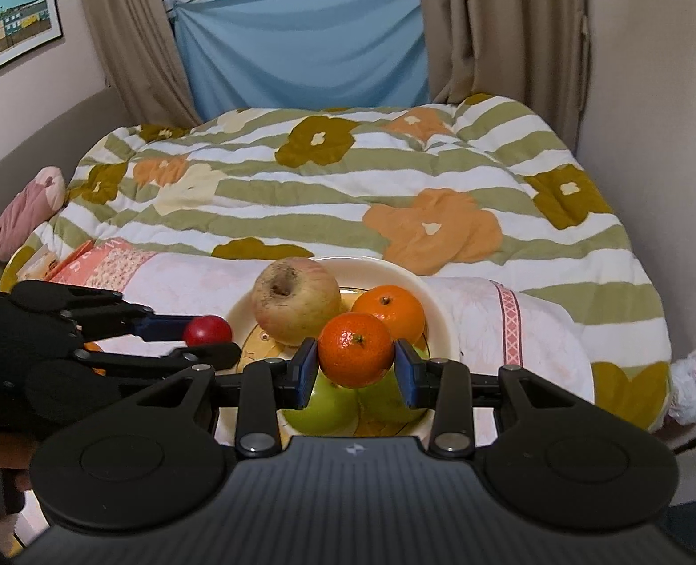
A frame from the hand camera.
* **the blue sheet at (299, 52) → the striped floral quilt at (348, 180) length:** 886 millimetres
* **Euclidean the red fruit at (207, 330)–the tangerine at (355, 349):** 116 millimetres
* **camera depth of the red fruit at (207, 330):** 199 millimetres
